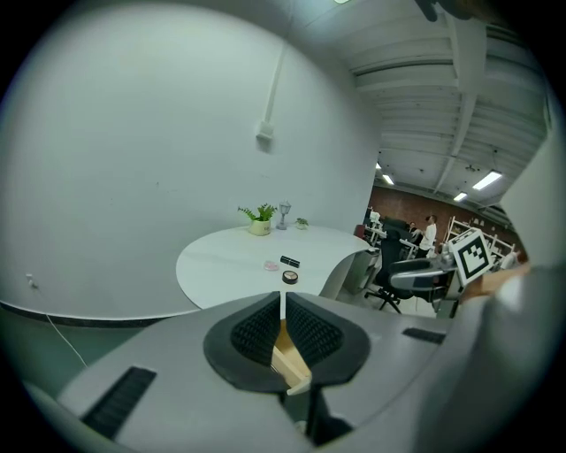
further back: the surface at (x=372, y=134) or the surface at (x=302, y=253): surface at (x=372, y=134)
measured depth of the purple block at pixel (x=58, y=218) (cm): Purple block not visible.
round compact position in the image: (x=290, y=277)
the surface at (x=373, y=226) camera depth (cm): 361
